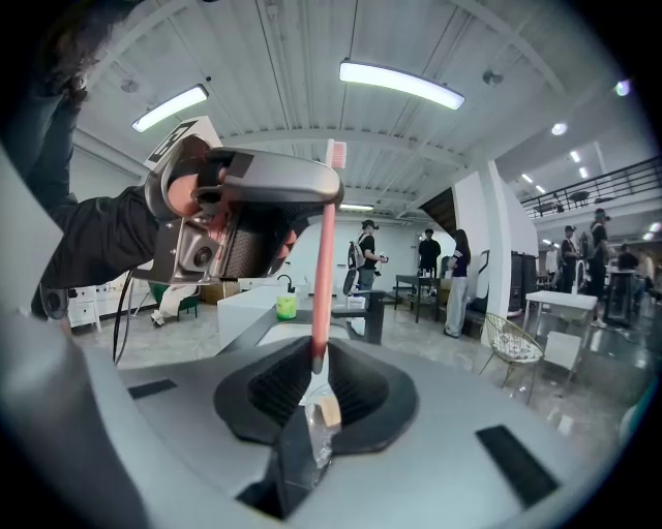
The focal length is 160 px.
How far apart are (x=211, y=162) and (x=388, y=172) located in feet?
10.88

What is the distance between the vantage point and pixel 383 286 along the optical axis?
456.9cm

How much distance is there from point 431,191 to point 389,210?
1.53 metres

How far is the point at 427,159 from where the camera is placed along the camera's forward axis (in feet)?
6.69

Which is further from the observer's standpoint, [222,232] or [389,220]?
[389,220]

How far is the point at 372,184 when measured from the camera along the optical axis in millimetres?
3162

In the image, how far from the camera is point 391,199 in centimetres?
338.8

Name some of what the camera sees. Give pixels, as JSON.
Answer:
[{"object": "clear glass cup", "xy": [317, 438]}, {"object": "toothbrush", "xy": [324, 268]}]

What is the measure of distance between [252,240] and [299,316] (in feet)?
2.20

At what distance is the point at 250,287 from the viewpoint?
4.83m

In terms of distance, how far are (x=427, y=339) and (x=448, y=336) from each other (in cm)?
38.7

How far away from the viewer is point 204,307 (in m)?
3.06

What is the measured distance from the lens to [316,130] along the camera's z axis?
5.648 ft

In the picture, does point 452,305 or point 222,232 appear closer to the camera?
point 222,232

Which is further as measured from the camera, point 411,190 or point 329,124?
point 411,190

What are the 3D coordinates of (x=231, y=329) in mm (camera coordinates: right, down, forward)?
(-1008, 709, 1484)

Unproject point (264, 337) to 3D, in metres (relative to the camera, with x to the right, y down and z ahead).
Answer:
(-0.221, 0.273, 0.529)

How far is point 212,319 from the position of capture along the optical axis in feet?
8.07
